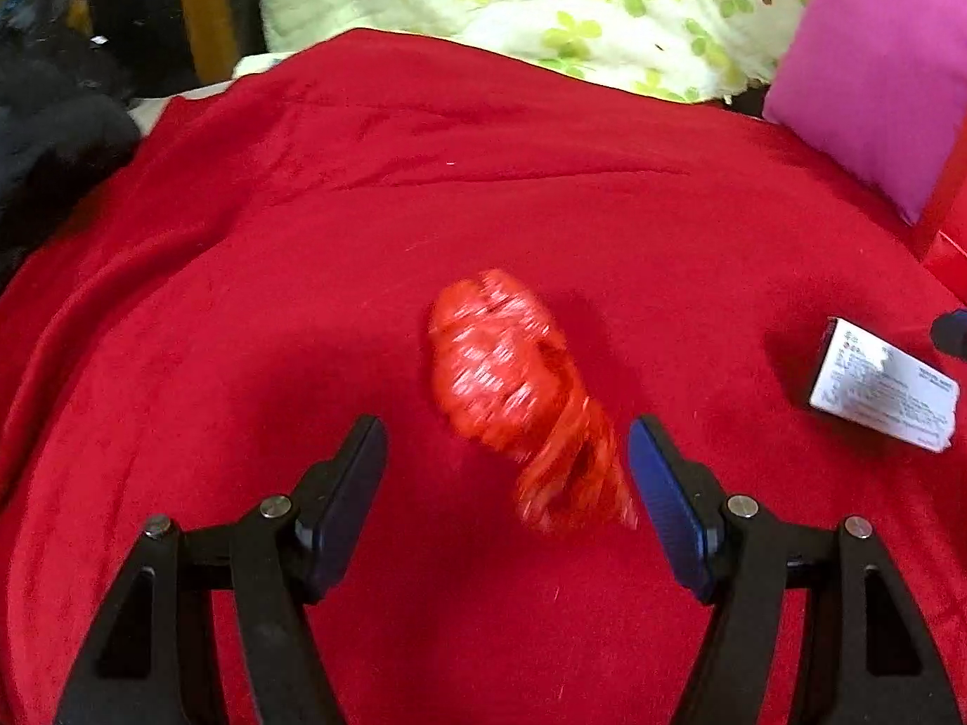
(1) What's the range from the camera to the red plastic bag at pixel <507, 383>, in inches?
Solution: 6.6 in.
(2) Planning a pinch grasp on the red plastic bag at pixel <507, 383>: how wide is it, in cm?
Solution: 4.8 cm.
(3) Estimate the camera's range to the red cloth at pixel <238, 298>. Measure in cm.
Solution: 24.6 cm.
